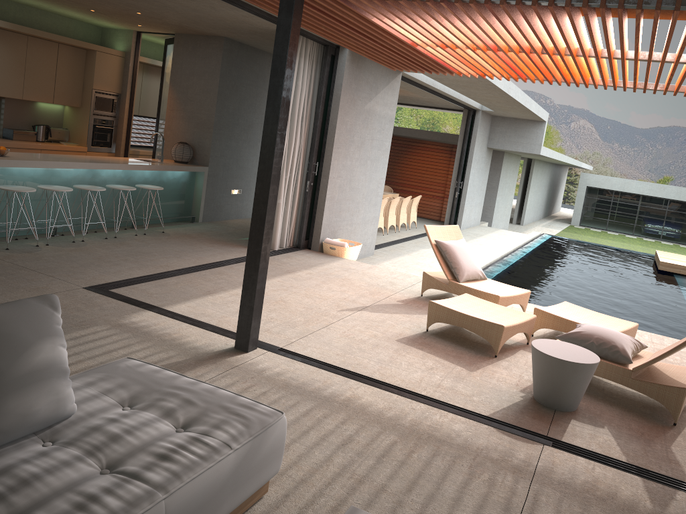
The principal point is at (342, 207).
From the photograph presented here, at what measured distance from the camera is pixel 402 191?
21.5 metres

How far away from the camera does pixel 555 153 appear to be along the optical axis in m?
19.6

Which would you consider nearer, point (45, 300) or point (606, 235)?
point (45, 300)

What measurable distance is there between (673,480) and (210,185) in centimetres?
762

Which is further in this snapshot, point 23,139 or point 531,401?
point 23,139

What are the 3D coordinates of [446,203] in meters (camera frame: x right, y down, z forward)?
(3.63, -0.13, 20.75)

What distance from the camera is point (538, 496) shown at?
9.91 ft

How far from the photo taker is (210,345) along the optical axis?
439 cm

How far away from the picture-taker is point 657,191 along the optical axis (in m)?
29.2

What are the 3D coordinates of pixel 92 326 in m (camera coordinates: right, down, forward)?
(-1.87, 0.89, 4.42)

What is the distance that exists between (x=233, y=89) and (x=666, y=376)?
7.39 metres

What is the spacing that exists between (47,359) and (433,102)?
14.1m

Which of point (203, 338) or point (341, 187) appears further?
point (341, 187)

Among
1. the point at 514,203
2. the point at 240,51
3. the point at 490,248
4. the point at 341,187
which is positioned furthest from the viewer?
the point at 514,203

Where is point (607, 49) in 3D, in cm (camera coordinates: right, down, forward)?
(231, -138, 517)

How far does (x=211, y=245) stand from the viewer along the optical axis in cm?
790

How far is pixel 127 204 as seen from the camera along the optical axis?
8274mm

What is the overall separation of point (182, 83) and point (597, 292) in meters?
7.88

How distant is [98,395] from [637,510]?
2703mm

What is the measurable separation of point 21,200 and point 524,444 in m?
5.98

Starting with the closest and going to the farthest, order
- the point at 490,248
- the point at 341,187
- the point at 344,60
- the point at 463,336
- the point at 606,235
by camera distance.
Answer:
the point at 463,336, the point at 344,60, the point at 341,187, the point at 490,248, the point at 606,235

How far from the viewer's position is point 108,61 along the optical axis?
9.84 meters

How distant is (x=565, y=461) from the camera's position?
3.43 metres
